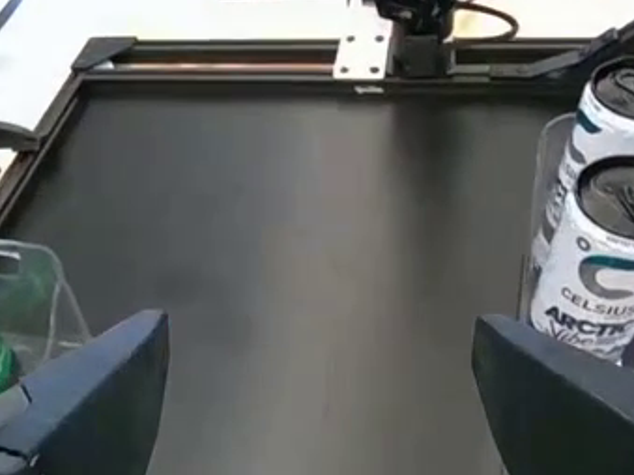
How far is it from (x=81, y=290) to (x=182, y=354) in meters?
0.11

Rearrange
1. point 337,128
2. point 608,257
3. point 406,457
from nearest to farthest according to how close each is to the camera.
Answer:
1. point 608,257
2. point 406,457
3. point 337,128

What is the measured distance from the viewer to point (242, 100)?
0.62 metres

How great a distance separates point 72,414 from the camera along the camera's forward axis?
0.07 m

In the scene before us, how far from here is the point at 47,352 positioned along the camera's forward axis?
0.42m

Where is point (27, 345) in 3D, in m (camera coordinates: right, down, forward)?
(-0.224, 0.083, 0.451)

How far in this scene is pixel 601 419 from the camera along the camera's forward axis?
0.07 m

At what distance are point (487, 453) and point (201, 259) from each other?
0.26 meters

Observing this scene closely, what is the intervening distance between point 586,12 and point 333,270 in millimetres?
406

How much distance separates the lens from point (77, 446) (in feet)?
0.22

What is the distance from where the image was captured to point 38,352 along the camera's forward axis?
0.45m

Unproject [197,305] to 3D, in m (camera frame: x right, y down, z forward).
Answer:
(-0.094, 0.053, 0.468)

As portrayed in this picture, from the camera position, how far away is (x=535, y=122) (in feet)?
1.86

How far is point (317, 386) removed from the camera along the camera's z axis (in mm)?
419

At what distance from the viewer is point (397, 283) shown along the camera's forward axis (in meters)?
0.47

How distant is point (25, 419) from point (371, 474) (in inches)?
13.64

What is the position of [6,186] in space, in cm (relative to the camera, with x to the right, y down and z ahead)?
(-29.6, -4.9, 55.4)

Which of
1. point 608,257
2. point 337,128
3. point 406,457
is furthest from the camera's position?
point 337,128

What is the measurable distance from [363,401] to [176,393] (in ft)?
0.43

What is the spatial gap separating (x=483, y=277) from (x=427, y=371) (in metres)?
0.09

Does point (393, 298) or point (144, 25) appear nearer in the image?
point (393, 298)

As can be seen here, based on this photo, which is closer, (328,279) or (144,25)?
(328,279)

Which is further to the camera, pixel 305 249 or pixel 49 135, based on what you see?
pixel 49 135
